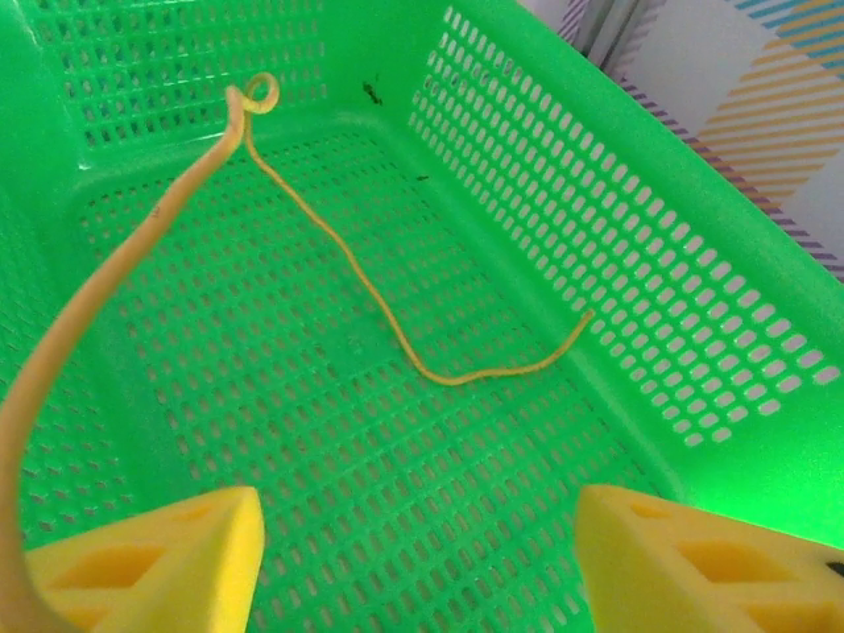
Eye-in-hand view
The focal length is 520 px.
* **the green basket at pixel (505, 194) forward offset from fingertips along the gripper's axis (inches):** 8.0
* **claw alignment to the green basket (inches; positive means left and up):** [-1.9, +0.5]
